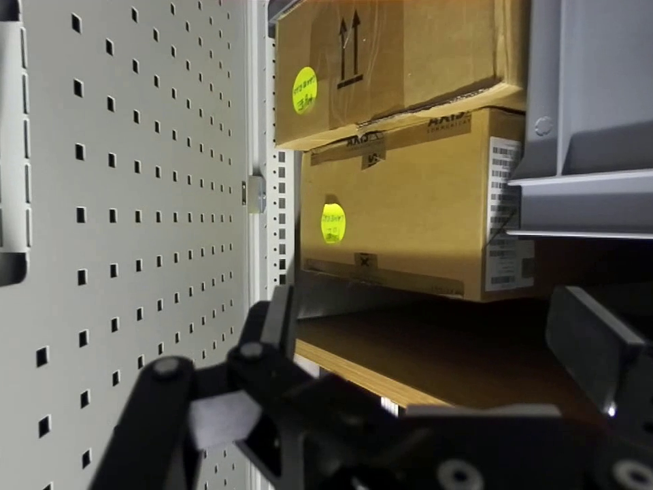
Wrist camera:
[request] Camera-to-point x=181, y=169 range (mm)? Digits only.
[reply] 452
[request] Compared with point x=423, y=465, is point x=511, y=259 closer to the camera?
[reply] No.
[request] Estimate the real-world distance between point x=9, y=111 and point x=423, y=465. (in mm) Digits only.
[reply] 255
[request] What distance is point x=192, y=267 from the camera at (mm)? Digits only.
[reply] 484
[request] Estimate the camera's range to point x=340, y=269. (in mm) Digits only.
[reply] 661
